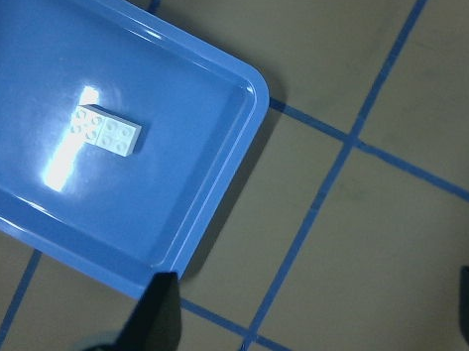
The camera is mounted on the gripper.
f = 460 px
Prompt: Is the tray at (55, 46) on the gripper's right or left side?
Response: Left.

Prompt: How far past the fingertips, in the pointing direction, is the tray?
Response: 32.9 cm.

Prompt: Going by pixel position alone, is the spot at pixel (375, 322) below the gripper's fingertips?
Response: Yes.

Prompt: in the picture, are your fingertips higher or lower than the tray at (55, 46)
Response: Lower.

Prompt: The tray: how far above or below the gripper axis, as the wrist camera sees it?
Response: 9.1 cm up.

